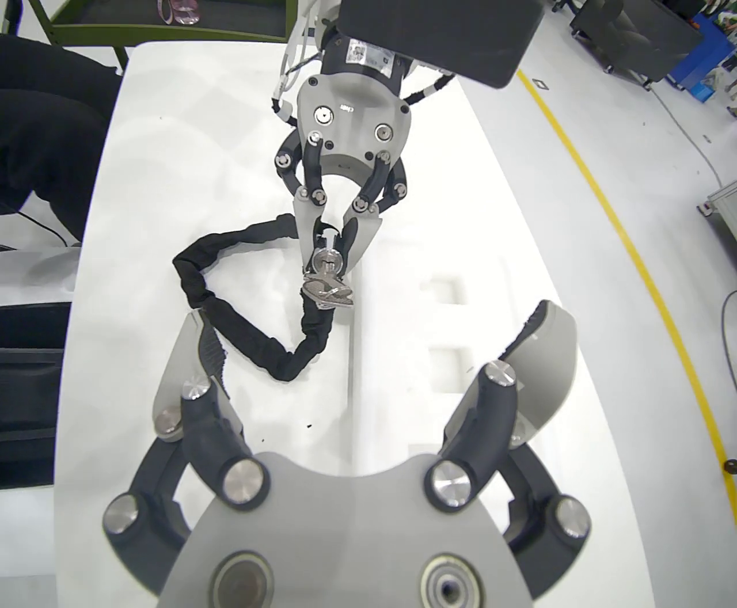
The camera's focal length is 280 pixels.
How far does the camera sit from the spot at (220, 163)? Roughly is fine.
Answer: Roughly 37 centimeters
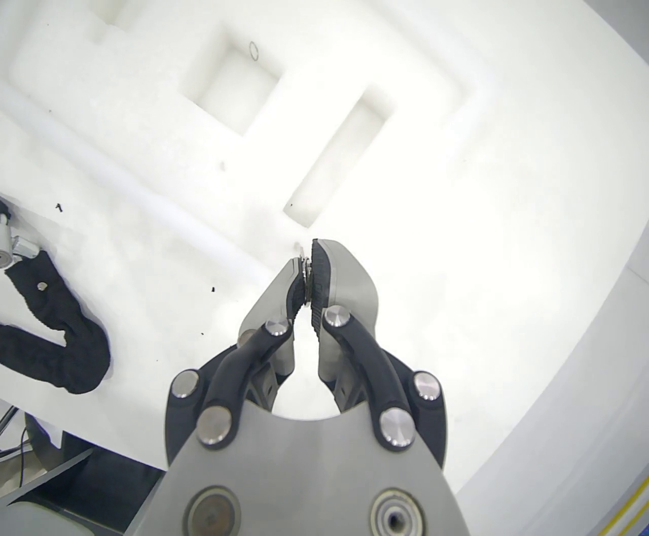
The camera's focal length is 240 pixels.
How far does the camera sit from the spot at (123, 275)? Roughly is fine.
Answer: Roughly 21 centimeters
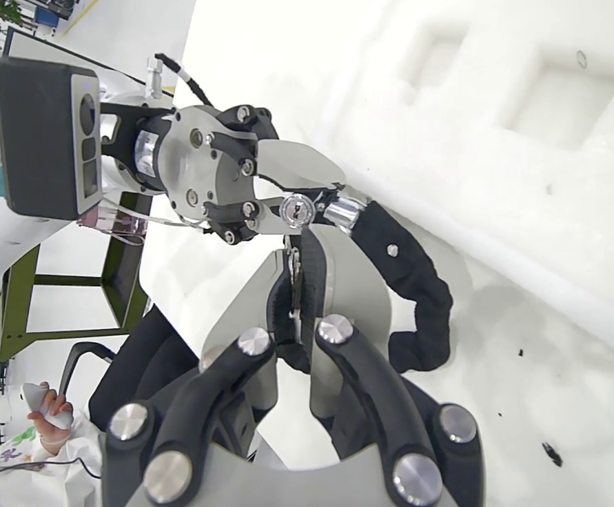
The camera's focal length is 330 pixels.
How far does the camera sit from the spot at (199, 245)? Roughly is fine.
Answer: Roughly 50 centimeters
